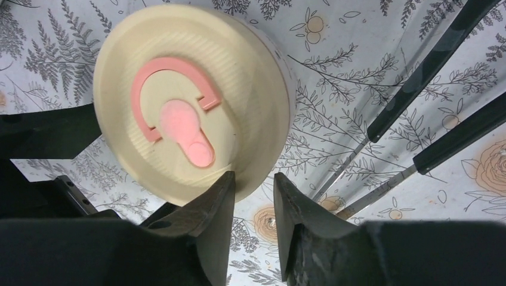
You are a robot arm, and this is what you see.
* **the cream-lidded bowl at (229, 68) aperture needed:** 0.113 metres.
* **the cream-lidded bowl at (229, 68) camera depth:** 0.125 metres.
